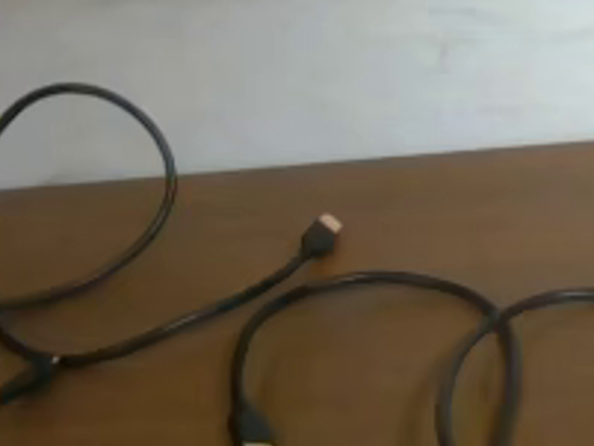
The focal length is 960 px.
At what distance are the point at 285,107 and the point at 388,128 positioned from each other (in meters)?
0.069

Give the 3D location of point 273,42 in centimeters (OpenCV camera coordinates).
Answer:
(-1.2, -11.3, 62.8)

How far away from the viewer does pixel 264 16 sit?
621 mm

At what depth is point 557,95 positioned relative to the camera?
0.598 meters

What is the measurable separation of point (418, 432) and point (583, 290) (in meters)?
0.118

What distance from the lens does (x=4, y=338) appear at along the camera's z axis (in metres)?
0.520

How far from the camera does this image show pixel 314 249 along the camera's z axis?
53.7 cm

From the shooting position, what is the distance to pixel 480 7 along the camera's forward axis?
585 millimetres

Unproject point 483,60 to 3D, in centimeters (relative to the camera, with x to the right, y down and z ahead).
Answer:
(11.8, -10.2, 59.9)

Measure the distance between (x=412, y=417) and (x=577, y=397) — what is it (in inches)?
2.73

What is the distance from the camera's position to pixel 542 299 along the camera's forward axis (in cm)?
44.9

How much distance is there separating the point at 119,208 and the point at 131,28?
0.378 feet

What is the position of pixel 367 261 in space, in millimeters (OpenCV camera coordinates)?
(40, 21, 523)

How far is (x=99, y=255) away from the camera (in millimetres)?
597

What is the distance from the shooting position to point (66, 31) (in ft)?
2.163

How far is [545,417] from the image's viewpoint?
1.227ft
